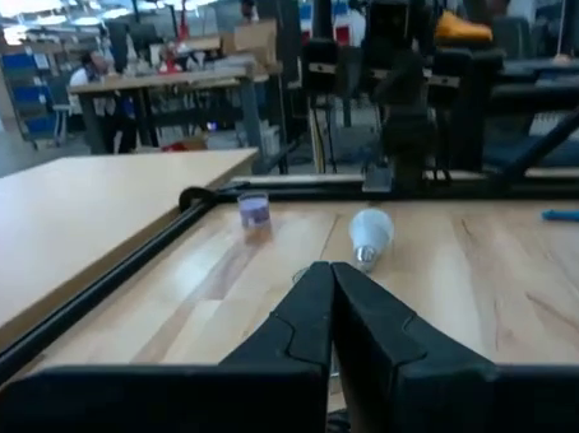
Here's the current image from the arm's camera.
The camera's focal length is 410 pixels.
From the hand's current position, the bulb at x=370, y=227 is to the right.
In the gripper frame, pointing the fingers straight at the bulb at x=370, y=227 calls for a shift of 9 centimetres right and 14 centimetres down.
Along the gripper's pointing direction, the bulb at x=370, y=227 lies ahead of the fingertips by 38 centimetres.
